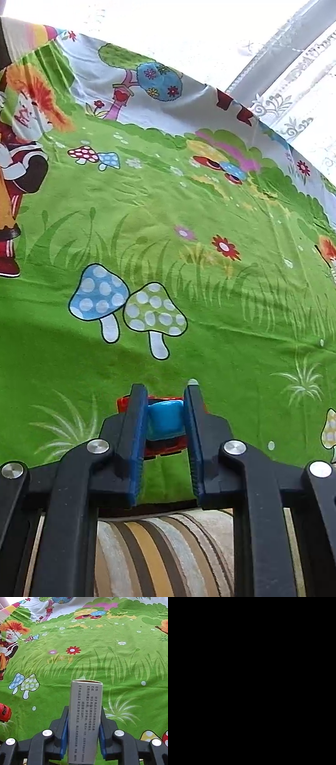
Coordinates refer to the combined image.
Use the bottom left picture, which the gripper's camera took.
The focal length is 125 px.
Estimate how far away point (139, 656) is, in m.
0.27
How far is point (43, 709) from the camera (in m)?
0.24
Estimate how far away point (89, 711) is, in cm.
9.1
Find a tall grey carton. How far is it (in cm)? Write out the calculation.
Pixel: (85, 719)
Edges: (68, 721), (100, 723)
Size in pixels = √((100 - 68)² + (723 - 721)²) = 32 px
Actual size ≈ 2.4 cm
Distance = focal length × actual size / size in pixels = 125 × 2.4 / 32 = 9.4 cm
